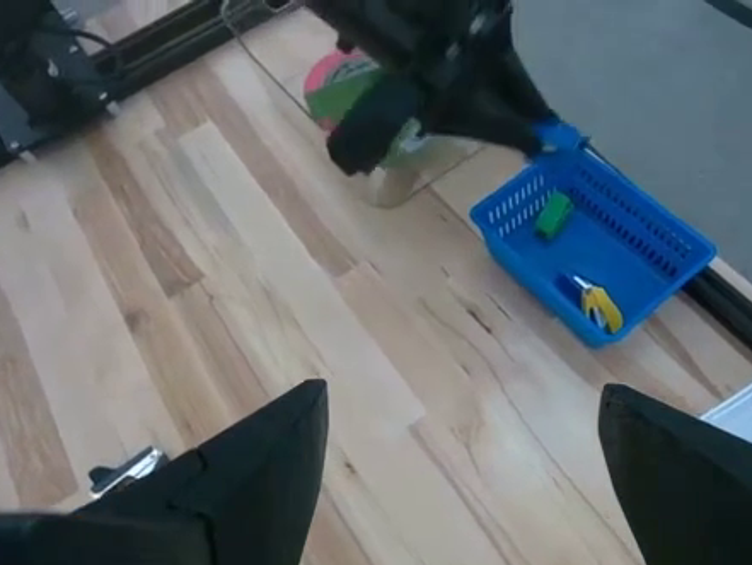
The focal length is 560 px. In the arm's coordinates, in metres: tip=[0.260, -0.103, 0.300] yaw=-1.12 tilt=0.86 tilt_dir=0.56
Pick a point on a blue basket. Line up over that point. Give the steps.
Blue basket: pixel (626, 246)
Going straight down, the gripper lands at: (484, 551)
Offset right in the picture ≈ 0.132 m
Offset up in the picture ≈ 0.235 m
Picture right, in the arm's axes = (cos(yaw), sin(yaw)) = (cos(-1.12), sin(-1.12)) = (0.436, -0.900)
Picture up, in the arm's axes = (-sin(yaw), cos(yaw)) = (0.900, 0.436)
Move = offset right × picture right + offset up × picture up = 0.132 × (0.436, -0.900) + 0.235 × (0.900, 0.436) = (0.269, -0.016) m
Target = tip + move = (0.260, -0.103) + (0.269, -0.016) = (0.529, -0.119) m
Distance to move = √(0.269² + (-0.016)²) = 0.269 m
Lined up to begin with (within 0.02 m)? 0.269 ≥ 0.02, so no
